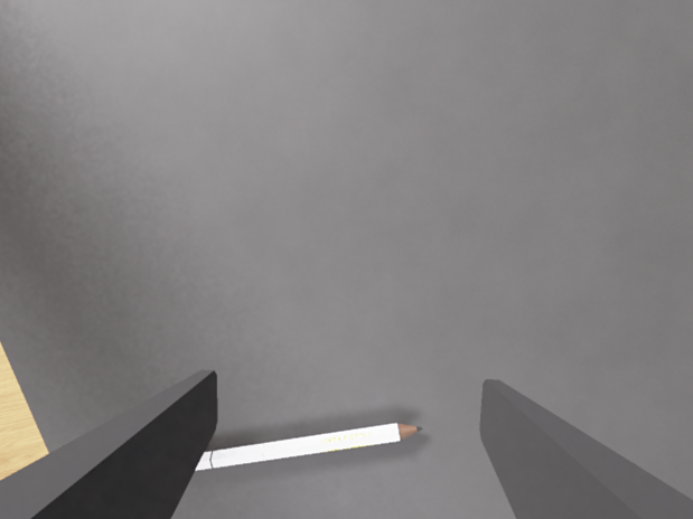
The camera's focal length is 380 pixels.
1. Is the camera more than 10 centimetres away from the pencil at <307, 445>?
Yes
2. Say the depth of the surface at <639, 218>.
18.9 centimetres
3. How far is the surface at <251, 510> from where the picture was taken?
22.6 centimetres
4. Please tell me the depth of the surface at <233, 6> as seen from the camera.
18.4 centimetres
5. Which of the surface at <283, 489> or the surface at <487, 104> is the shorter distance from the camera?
The surface at <487, 104>
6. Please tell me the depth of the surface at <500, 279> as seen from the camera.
19.7 centimetres
